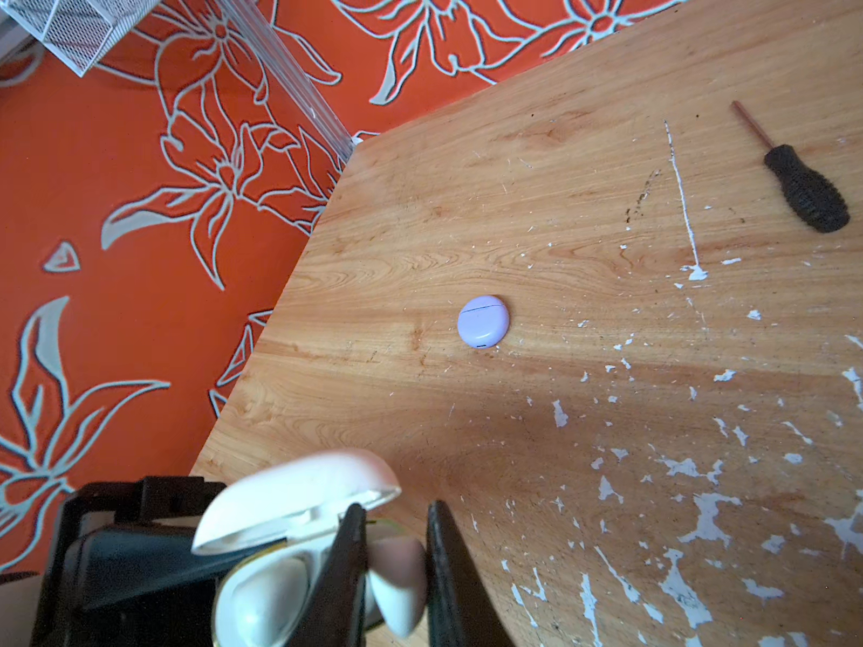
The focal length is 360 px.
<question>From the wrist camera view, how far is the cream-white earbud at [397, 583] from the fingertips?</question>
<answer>1.3 centimetres.</answer>
